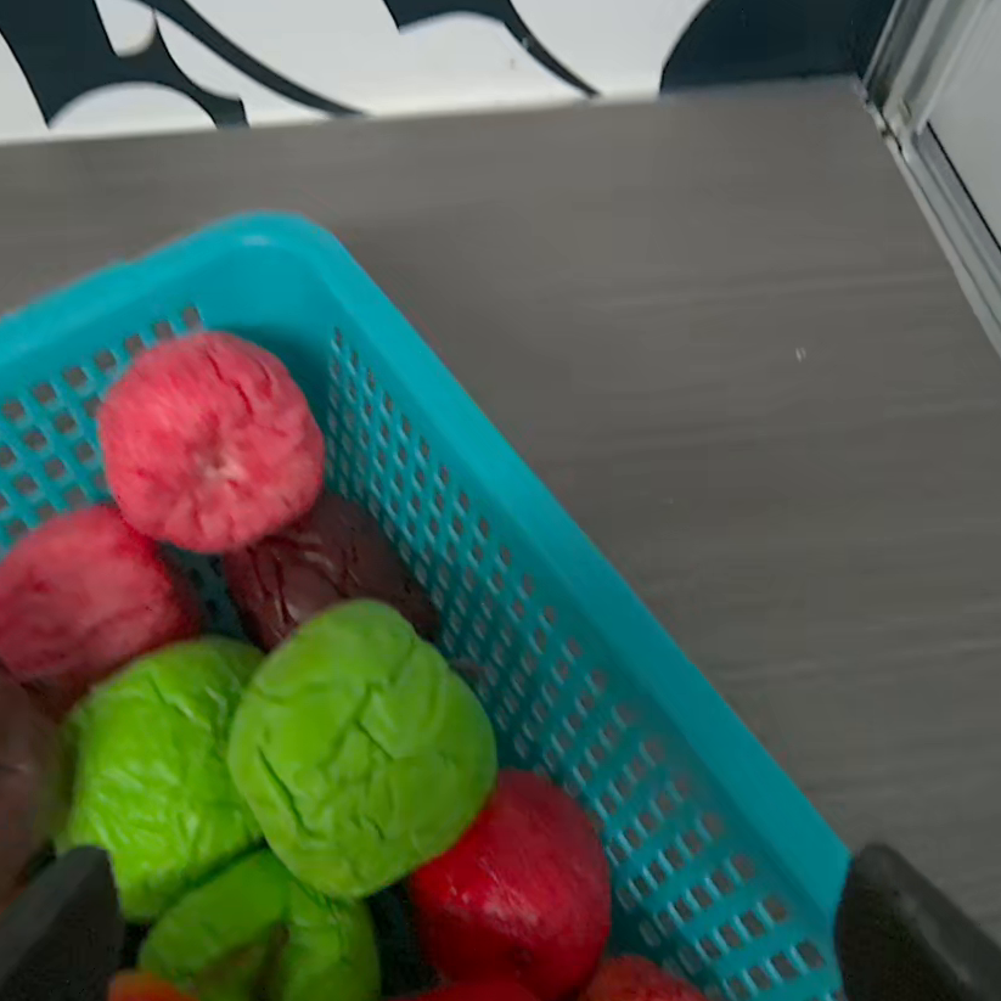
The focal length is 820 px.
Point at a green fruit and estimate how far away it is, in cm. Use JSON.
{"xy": [359, 748], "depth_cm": 19.8}
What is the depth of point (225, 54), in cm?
46.6
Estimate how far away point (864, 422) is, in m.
0.37
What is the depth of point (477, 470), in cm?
23.4
